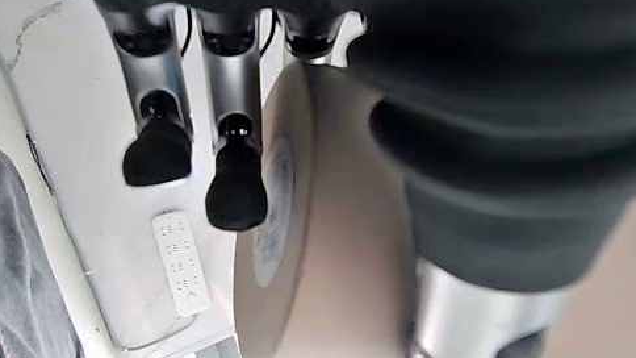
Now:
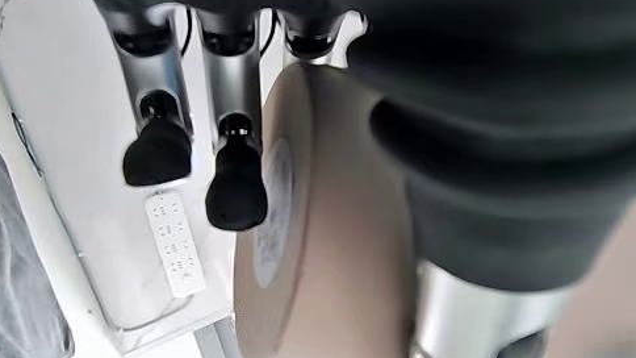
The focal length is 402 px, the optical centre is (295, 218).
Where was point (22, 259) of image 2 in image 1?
[40, 275]
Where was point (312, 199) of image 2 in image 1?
moved
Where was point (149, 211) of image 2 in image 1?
[156, 229]
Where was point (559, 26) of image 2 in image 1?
on the gripper
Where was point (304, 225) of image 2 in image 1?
moved
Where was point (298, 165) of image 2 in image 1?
on the gripper
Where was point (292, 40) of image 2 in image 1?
on the gripper
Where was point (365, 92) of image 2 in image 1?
on the gripper
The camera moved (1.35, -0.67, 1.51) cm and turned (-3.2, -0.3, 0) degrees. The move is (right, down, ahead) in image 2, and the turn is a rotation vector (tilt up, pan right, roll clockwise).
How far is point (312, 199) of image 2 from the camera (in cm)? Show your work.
Same point in image 1: it moved, so can't triangulate
Depth ≈ 9.8 cm
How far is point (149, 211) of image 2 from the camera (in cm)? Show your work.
Same point in image 1: (156, 229)
Lens distortion: small
Corrected for the turn = (156, 229) rotated by (3.2, 0.3, 0) degrees = (158, 207)
Parallax in x = 158 - 149 = 9 px, too small to triangulate
Depth ≈ 76.3 cm
